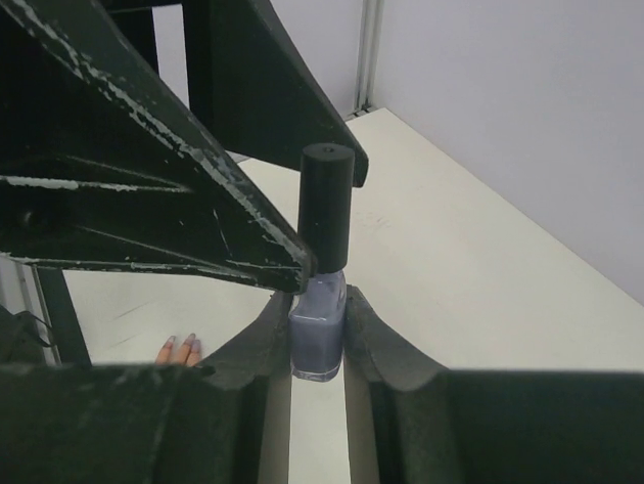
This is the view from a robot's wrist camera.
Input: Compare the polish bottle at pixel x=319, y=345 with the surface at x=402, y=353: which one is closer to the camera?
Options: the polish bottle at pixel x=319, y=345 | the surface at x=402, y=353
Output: the surface at x=402, y=353
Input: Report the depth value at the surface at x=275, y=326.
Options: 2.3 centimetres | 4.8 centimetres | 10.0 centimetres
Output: 10.0 centimetres
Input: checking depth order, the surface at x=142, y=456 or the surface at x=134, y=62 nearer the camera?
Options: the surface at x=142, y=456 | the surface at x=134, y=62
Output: the surface at x=142, y=456
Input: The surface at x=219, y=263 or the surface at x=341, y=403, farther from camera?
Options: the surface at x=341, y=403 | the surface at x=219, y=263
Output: the surface at x=341, y=403
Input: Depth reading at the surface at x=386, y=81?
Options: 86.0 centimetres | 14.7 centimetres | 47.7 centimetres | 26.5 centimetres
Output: 86.0 centimetres
